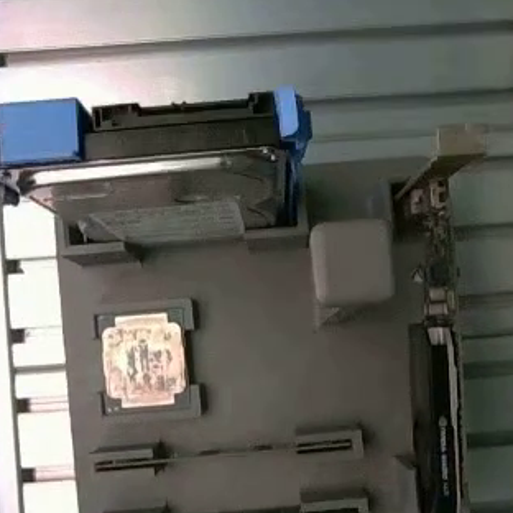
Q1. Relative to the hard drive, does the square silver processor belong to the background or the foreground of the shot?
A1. the background

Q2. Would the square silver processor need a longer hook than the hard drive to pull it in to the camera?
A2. yes

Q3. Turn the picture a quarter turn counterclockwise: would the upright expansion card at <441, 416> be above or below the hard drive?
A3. above

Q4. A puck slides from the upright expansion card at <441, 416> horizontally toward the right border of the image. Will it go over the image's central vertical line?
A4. no

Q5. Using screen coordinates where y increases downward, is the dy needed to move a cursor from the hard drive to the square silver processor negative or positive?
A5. positive

